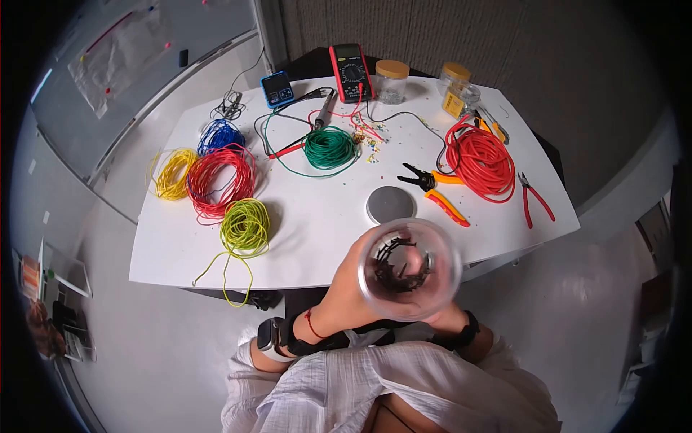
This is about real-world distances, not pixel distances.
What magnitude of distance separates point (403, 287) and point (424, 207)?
161 mm

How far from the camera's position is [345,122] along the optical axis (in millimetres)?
494

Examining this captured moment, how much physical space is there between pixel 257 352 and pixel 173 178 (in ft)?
1.513

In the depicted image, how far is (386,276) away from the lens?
0.966ft

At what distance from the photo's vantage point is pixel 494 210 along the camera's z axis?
0.387 meters

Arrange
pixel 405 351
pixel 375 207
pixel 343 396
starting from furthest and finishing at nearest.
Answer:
pixel 375 207
pixel 405 351
pixel 343 396

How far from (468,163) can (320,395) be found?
46.2 cm

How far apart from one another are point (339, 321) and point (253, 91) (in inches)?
26.95

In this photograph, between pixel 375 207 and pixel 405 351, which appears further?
pixel 375 207

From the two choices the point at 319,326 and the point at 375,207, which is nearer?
the point at 319,326

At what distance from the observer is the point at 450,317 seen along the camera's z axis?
28.2cm

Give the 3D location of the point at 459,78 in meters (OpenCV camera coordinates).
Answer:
(0.320, -0.396, 0.493)

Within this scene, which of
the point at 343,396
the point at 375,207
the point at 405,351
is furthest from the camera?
the point at 375,207

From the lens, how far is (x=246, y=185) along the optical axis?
395mm

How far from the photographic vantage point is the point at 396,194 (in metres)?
0.396

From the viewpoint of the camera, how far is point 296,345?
9.69 inches

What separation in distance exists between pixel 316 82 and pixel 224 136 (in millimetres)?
323

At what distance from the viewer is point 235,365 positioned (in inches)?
9.76

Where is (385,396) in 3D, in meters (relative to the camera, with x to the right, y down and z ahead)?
(0.042, 0.207, 0.186)

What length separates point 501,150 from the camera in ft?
1.368

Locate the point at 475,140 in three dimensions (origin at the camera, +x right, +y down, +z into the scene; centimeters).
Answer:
(28.0, -16.4, 41.5)

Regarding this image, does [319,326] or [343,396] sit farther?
[319,326]

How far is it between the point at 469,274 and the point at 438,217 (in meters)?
0.737
